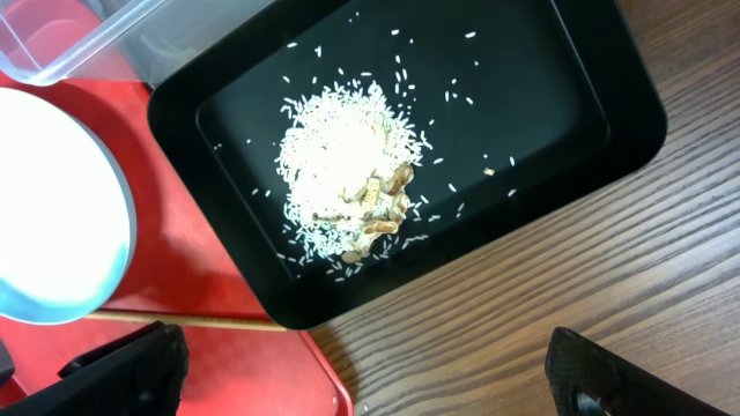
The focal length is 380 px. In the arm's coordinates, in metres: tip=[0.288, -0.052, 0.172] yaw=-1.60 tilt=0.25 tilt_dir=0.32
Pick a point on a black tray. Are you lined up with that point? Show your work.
Black tray: pixel (567, 113)
Where the gripper would land: (388, 209)
Error right in the picture ≈ 0.115 m
Error up in the picture ≈ 0.066 m
Picture right, in the arm's axes = (cos(yaw), sin(yaw)) = (cos(-1.60), sin(-1.60)) = (-0.029, -1.000)
Picture up, in the arm's axes = (-sin(yaw), cos(yaw)) = (1.000, -0.029)
Move = error right * picture right + error up * picture up = 0.115 * (-0.029, -1.000) + 0.066 * (1.000, -0.029) = (0.063, -0.117) m
New position = tip + move = (0.288, -0.052) + (0.063, -0.117) = (0.351, -0.169) m
Length of the move = sqrt(0.063^2 + (-0.117)^2) = 0.133 m
Lined up (within 0.02 m)? 0.133 >= 0.02, so no
